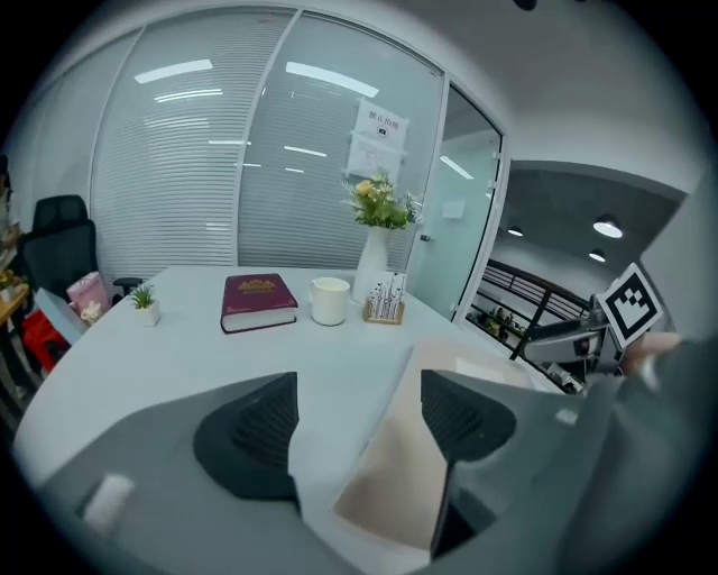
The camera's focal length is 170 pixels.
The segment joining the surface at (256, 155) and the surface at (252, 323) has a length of 808 mm.
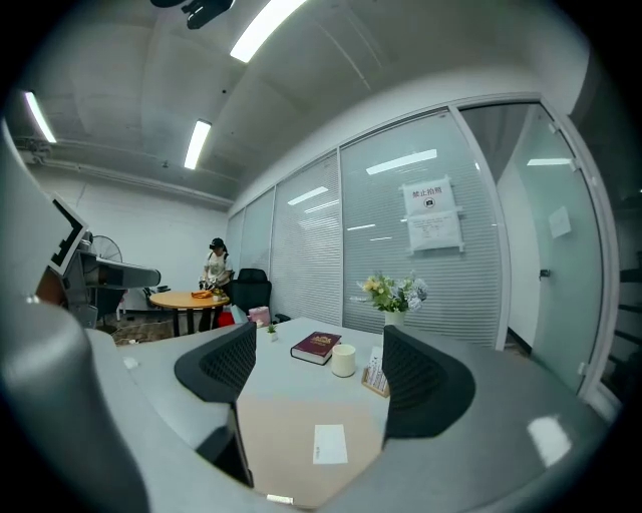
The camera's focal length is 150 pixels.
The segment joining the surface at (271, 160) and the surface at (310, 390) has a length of 2809 mm.
